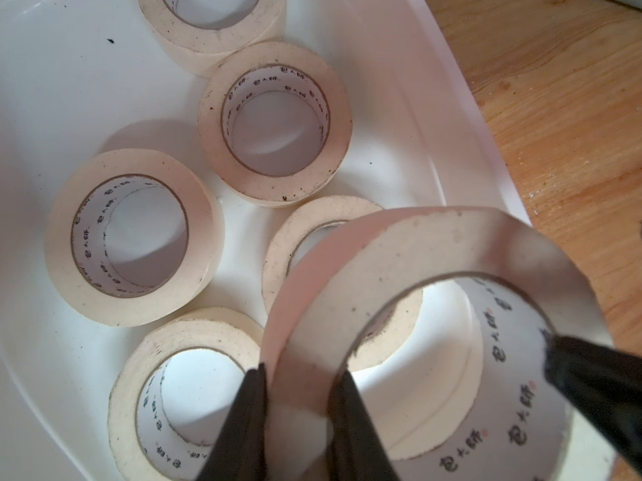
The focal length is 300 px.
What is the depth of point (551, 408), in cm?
8.8
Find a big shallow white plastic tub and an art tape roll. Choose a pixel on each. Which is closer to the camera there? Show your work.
Big shallow white plastic tub: at (0, 89), depth ~ 24.6 cm
Art tape roll: at (115, 301), depth ~ 20.3 cm
Comparison: 20.3 < 24.6
Answer: art tape roll
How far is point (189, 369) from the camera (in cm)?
23.3
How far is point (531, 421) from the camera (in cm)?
9.3
